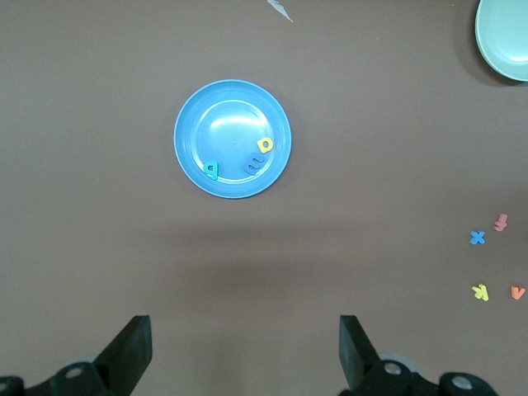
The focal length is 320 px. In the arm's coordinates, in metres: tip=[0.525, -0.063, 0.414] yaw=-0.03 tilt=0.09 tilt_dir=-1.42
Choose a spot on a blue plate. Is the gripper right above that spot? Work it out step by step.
Blue plate: pixel (232, 129)
Spot straight below the gripper: (256, 194)
Offset right in the picture: about -0.039 m
Offset up in the picture: about 0.115 m
Picture right, in the arm's axes = (cos(yaw), sin(yaw)) = (cos(-0.03), sin(-0.03)) = (1.000, -0.030)
Picture up, in the arm's axes = (-sin(yaw), cos(yaw)) = (0.030, 1.000)
Move = offset right * picture right + offset up * picture up = -0.039 * (1.000, -0.030) + 0.115 * (0.030, 1.000) = (-0.036, 0.116) m
Target = tip + move = (0.525, -0.063) + (-0.036, 0.116) = (0.489, 0.053) m
Distance to move = sqrt((-0.036)^2 + 0.116^2) = 0.121 m
Lined up (within 0.02 m)? 0.121 >= 0.02, so no
